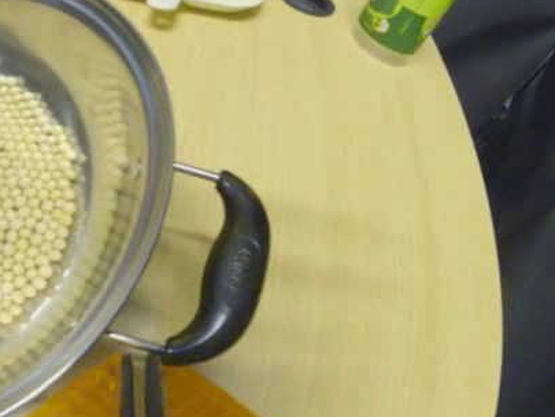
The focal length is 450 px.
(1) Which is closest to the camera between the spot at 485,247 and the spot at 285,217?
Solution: The spot at 285,217
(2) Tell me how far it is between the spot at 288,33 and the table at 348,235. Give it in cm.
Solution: Approximately 19.8 centimetres
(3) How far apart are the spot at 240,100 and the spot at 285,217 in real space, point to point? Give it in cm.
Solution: Approximately 9.6 centimetres
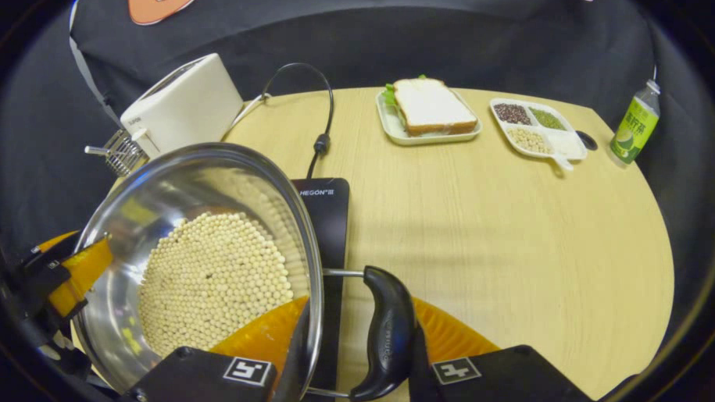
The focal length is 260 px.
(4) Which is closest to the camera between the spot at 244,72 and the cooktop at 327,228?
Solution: The cooktop at 327,228
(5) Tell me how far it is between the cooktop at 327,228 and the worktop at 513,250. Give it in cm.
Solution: Approximately 19.9 centimetres
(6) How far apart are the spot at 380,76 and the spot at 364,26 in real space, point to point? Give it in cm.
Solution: Approximately 14.8 centimetres
